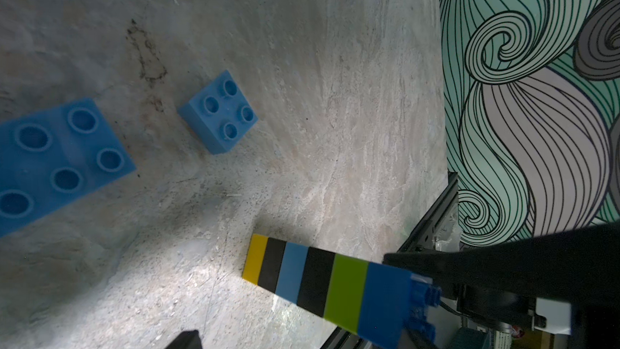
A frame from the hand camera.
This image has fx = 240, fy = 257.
Q1. Does the square blue brick seen at <219, 113> fall short of being as close to the camera as the long blue brick seen at <31, 163>?
[A] yes [B] no
A1. A

Q2. Scanning the image column by column from left to right, which do you reach first, the square blue brick seen at <219, 113> or the long blue brick seen at <31, 163>?
[A] the long blue brick [B] the square blue brick
A2. A

Q3. Would lifting the long blue brick seen at <31, 163> straight up in the picture leave it on the left side of the image?
[A] no [B] yes
A3. B

Q4. Swiping the square blue brick seen at <219, 113> toward the gripper: left or right, from the camera's view?
[A] left [B] right
A4. B

Q5. If this scene were split into depth-ordered layers for compositing, would the layer for the long blue brick seen at <31, 163> sit below the layer for the square blue brick seen at <219, 113>?
[A] no [B] yes
A5. A

